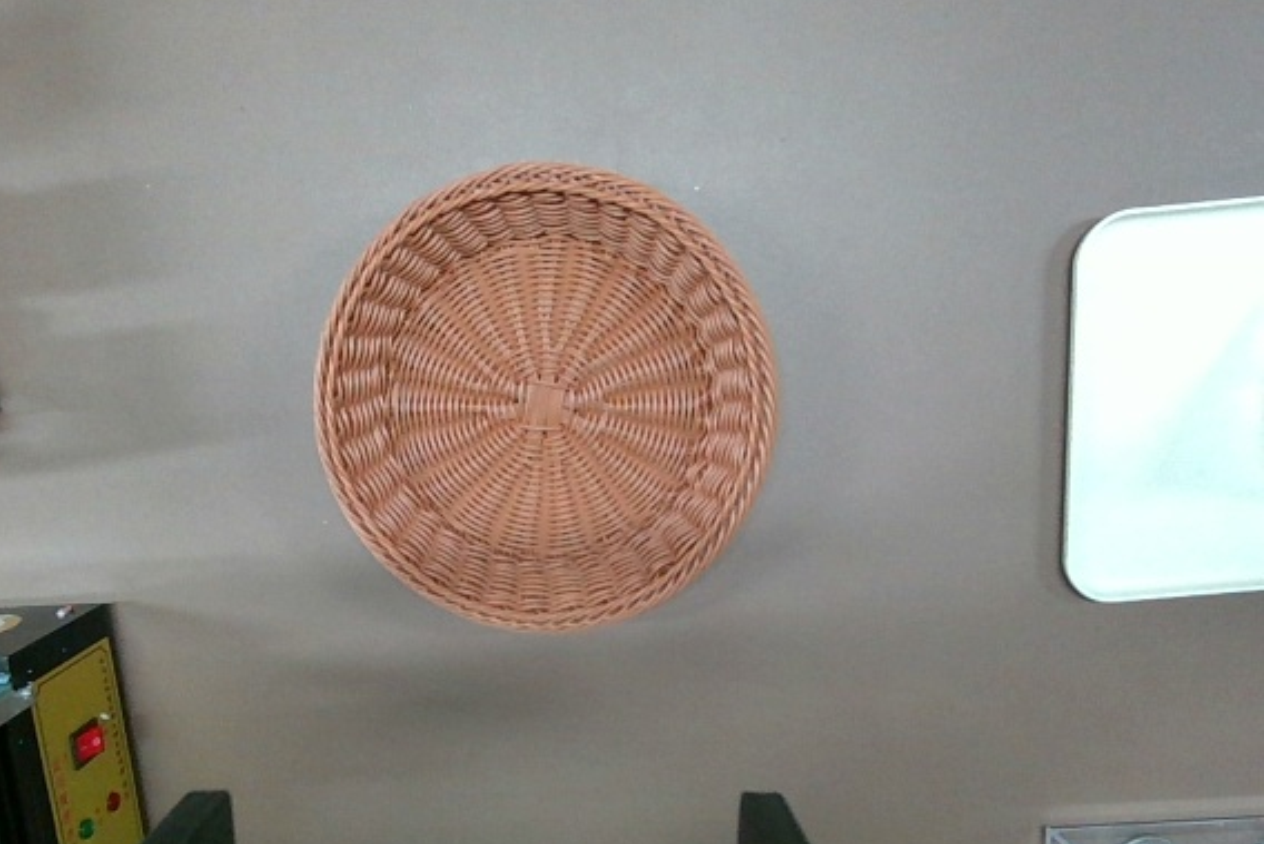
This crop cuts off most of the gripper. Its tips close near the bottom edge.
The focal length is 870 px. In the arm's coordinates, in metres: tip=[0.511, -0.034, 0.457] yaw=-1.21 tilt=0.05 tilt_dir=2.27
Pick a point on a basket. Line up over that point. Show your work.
Basket: at (544, 397)
Spot straight below the gripper: (563, 490)
Gap right in the picture ≈ -0.012 m
Gap up in the picture ≈ 0.063 m
Picture right, in the arm's axes = (cos(yaw), sin(yaw)) = (cos(-1.21), sin(-1.21)) = (0.353, -0.936)
Picture up, in the arm's axes = (-sin(yaw), cos(yaw)) = (0.936, 0.353)
Move = gap right × picture right + gap up × picture up = -0.012 × (0.353, -0.936) + 0.063 × (0.936, 0.353) = (0.055, 0.033) m
New position = tip + move = (0.511, -0.034) + (0.055, 0.033) = (0.566, -0.001) m
Length of the move = √(0.055² + 0.033²) = 0.064 m
Lined up already (within 0.02 m)? 0.064 ≥ 0.02, so no
